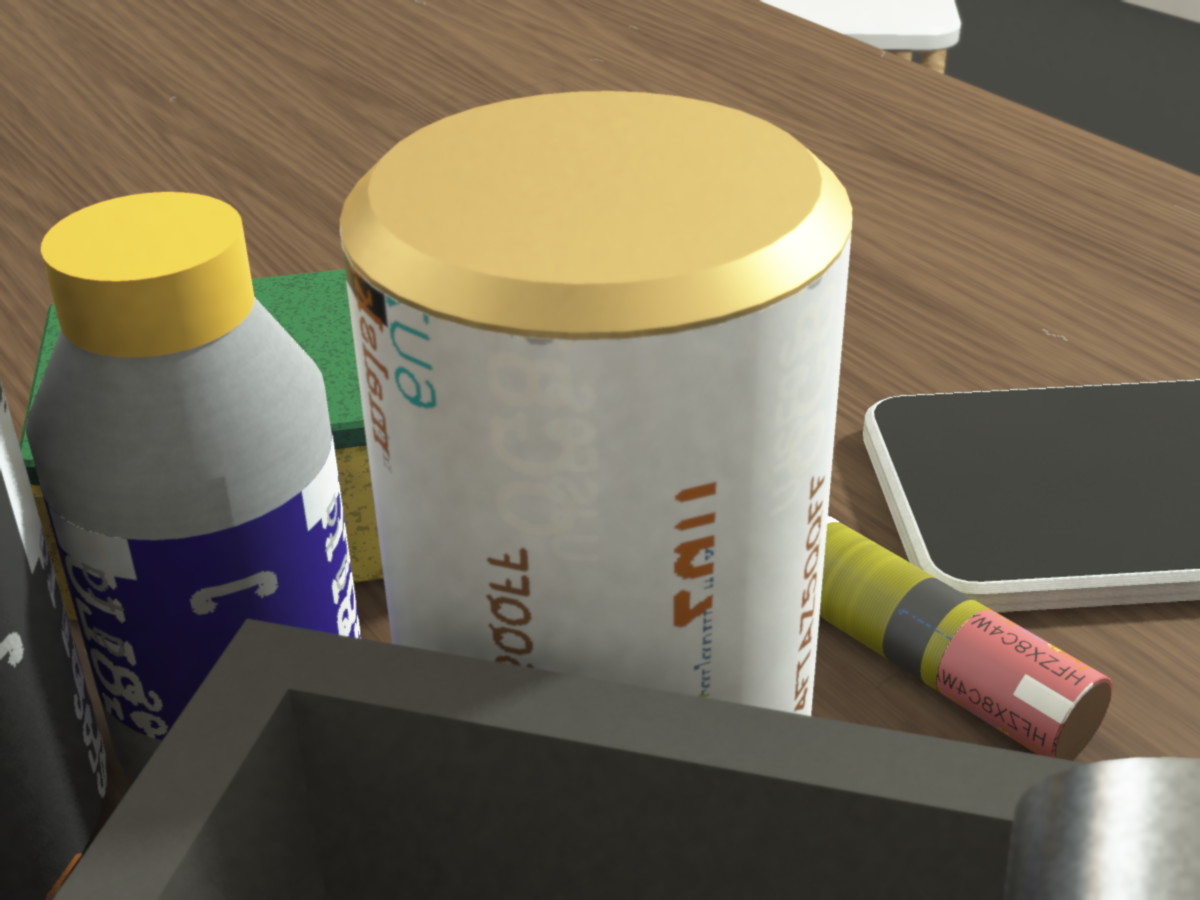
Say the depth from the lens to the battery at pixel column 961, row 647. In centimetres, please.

27.8

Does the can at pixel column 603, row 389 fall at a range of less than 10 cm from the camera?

Nope

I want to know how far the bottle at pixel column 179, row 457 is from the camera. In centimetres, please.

23.2

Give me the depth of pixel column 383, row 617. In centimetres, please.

31.2

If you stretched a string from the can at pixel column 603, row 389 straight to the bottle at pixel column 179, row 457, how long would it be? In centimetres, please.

8.6

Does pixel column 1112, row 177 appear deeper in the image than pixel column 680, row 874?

Yep

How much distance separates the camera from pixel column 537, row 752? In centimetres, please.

18.2

